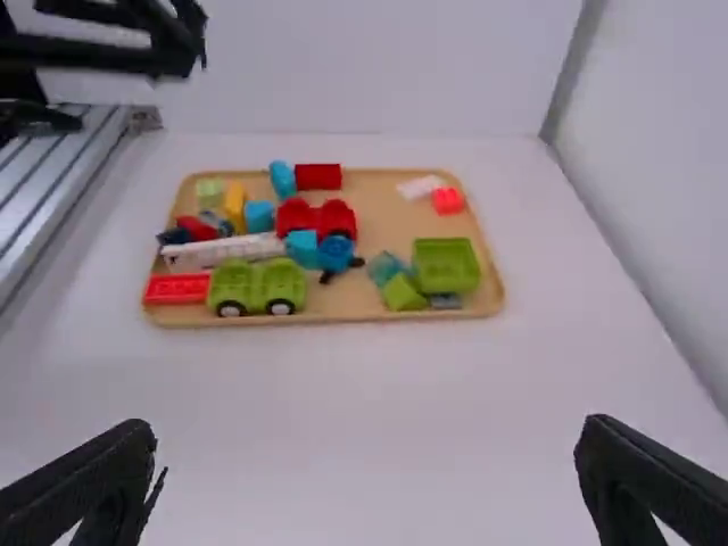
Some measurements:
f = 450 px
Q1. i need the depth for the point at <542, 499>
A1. about 342 millimetres

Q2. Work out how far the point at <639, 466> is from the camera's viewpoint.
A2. about 74 millimetres

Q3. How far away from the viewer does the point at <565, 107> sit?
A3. about 724 millimetres

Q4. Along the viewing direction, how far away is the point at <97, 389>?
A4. about 388 millimetres

